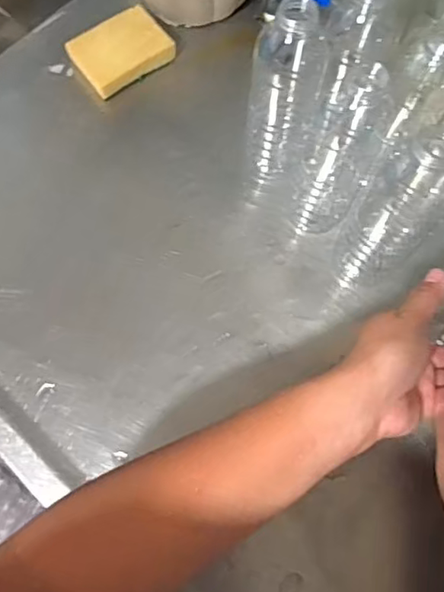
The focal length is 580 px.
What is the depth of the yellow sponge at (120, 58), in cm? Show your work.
Opposite edges: (79, 75), (161, 26)
Physical span ≈ 10.6 cm
Span in pixels = √((161 - 79)² + (75 - 26)²) = 96 px
Distance = focal length × physical span / span in pixels = 580 × 10.6 / 96 = 64.0 cm
